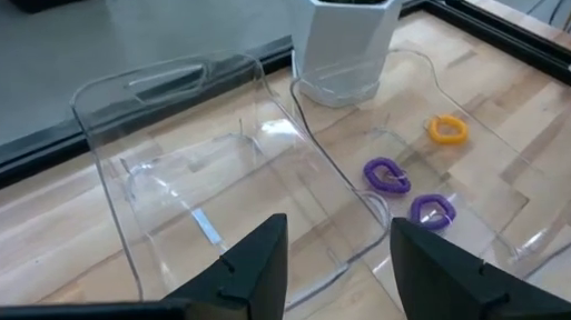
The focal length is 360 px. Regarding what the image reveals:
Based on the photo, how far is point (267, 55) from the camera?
0.529 m

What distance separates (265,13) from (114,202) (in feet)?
7.838

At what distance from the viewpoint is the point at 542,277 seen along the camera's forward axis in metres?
0.332

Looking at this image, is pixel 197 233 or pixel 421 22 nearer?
pixel 197 233

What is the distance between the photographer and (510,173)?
42.0cm

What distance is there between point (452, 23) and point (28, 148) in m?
0.685

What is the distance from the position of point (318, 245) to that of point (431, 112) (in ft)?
0.871

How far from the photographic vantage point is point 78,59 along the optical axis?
79.58 inches

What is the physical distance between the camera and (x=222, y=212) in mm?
366

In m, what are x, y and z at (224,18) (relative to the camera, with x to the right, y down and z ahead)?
(-0.399, -0.935, 2.432)

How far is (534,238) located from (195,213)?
35.6cm

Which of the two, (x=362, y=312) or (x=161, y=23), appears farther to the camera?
(x=161, y=23)

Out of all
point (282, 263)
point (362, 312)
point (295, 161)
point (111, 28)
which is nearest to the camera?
point (282, 263)

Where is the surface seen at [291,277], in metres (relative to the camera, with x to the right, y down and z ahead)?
(0.005, 0.107, 0.325)

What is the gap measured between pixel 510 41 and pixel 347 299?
552mm

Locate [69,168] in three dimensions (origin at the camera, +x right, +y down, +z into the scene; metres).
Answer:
(-0.224, 0.009, 0.390)

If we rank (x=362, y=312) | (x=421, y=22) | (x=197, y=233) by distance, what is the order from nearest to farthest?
1. (x=362, y=312)
2. (x=197, y=233)
3. (x=421, y=22)

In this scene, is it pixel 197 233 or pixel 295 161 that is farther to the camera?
pixel 295 161

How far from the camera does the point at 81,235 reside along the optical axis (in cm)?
34.2

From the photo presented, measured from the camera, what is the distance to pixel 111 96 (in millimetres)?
338

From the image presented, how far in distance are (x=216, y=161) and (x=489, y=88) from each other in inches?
16.68

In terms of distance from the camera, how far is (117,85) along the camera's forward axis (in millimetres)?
342

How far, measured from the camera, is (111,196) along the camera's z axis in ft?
1.219
